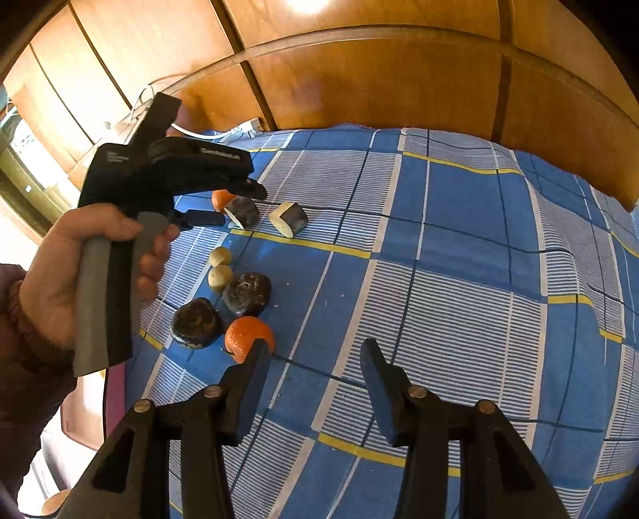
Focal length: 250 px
In camera coordinates, point (495,373) has a depth of 14.1 cm.
In camera coordinates, point (337,314) has a depth of 19.8 cm.
In camera coordinates, point (376,184) has a depth of 25.5 cm.
In camera coordinates, point (260,100) has a depth of 34.3 cm.
